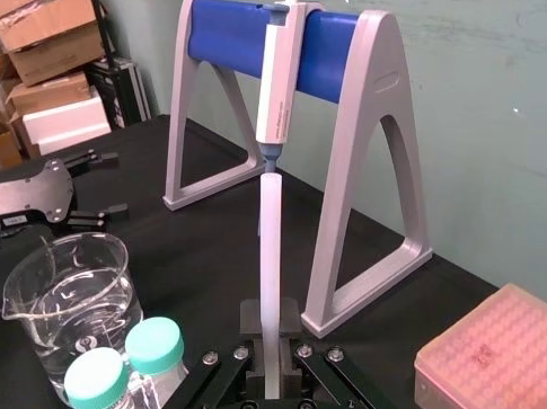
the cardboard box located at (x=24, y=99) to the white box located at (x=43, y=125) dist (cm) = 12.0
